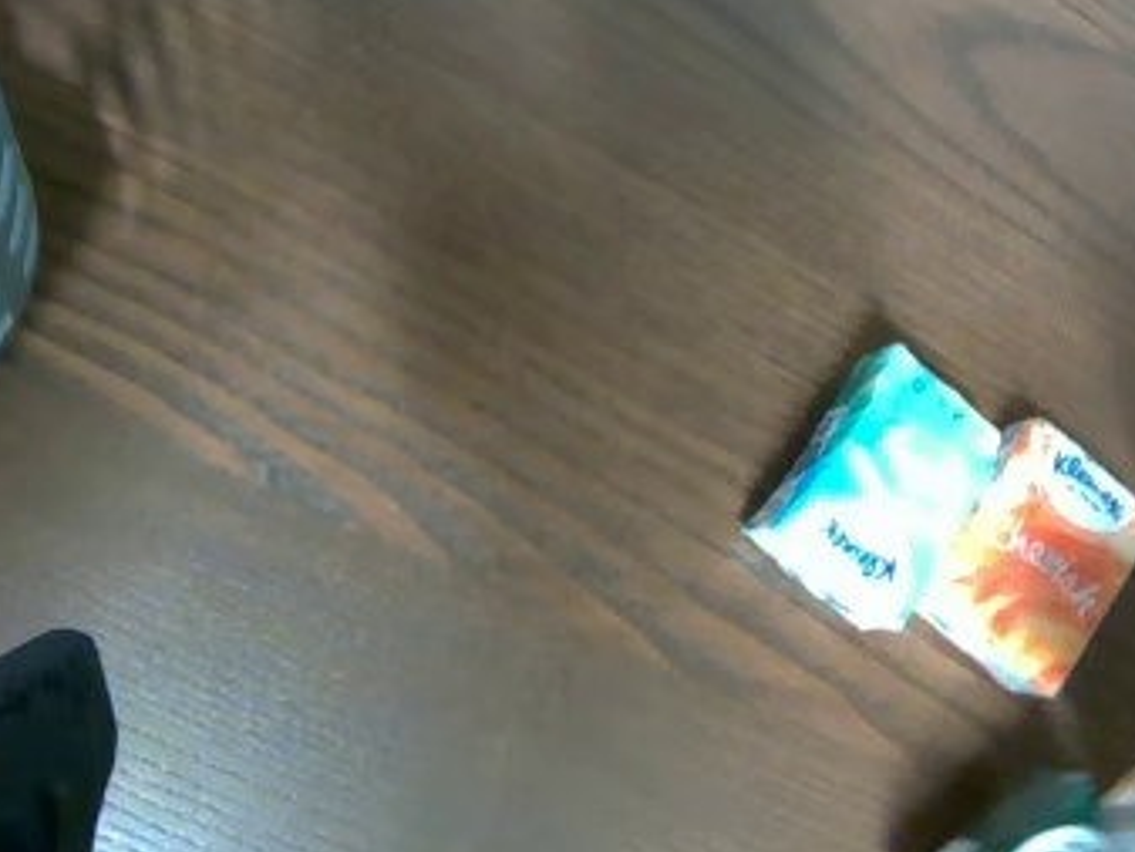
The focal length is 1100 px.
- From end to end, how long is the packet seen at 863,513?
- Approx. 7.7 cm.
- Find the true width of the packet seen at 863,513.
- Approx. 5.0 cm.
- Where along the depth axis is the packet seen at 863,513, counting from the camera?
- Approx. 32.9 cm.
